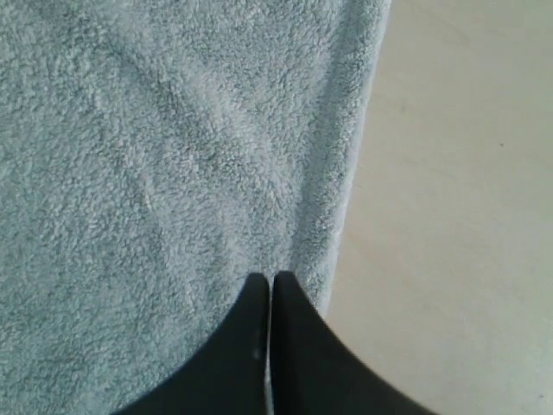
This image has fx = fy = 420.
Judging by depth only, is the spot at pixel (329, 368) nearer to the viewer than the spot at pixel (448, 183)? True or false?
True
i need the depth for the spot at pixel (195, 158)
Reply in plain English.
About 19.2 centimetres.
What distance separates the spot at pixel (79, 379) from the camera? Reply in plain English.
The camera is 18.0 centimetres from the spot at pixel (79, 379).
The spot at pixel (416, 92) to the spot at pixel (448, 183), how far? Reply in plain English.
They're about 4.9 centimetres apart.
